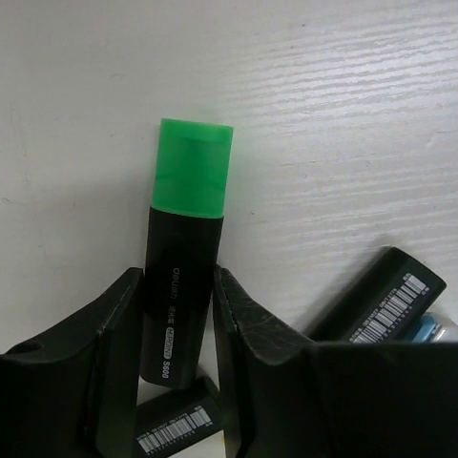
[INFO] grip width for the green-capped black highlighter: 26 millimetres
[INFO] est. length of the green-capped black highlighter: 99 millimetres
